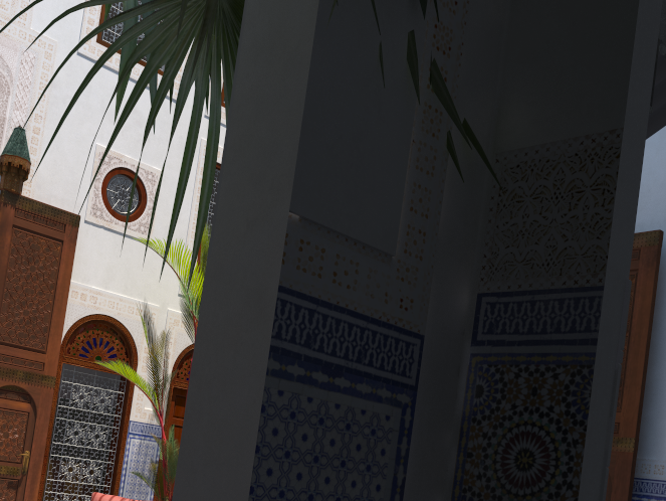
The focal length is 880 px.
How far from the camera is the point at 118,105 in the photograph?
2371 millimetres

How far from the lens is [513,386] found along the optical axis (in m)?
1.51

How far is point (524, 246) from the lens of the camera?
62.1 inches

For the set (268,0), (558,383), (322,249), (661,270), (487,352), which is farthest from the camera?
(661,270)

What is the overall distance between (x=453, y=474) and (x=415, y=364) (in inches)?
8.9

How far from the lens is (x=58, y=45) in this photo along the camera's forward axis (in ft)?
20.7

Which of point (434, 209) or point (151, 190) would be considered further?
point (151, 190)

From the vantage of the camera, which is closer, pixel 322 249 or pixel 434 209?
pixel 322 249

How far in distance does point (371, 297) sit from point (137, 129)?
558 cm

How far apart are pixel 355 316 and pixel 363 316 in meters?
0.02

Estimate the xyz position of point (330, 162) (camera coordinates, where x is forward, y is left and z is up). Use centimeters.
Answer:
(136, 0, 13)

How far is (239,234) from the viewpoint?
3.75ft

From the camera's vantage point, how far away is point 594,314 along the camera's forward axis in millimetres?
1447

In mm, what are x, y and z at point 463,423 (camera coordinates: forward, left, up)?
(1552, -233, -303)

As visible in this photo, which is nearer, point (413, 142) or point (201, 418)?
point (201, 418)

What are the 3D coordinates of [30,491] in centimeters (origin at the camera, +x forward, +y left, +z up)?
(565, 204, -159)

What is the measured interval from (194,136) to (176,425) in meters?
4.90

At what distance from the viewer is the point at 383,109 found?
1.45 m

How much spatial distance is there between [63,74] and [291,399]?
552 cm

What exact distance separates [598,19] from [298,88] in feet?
2.32

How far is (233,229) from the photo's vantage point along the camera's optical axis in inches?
45.4

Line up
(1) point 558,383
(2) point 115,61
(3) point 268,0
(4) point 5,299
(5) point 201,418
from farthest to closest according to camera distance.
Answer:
1. (2) point 115,61
2. (4) point 5,299
3. (1) point 558,383
4. (3) point 268,0
5. (5) point 201,418

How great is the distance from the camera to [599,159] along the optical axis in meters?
1.53
